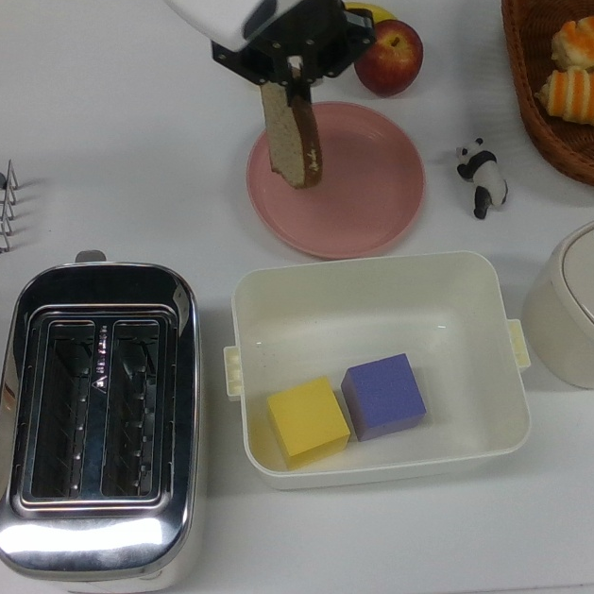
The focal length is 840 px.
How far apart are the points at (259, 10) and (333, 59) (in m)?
0.16
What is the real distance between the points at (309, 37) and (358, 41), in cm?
6.1
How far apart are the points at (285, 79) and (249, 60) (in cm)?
3.6
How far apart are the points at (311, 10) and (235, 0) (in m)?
0.08
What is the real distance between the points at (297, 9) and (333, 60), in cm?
10.9
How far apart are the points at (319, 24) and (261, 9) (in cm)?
7.9
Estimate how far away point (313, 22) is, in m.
0.59
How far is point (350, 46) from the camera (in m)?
0.66
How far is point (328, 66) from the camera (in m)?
0.68
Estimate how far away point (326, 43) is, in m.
0.65
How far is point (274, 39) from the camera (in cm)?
60.4
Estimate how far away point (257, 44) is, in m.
0.65
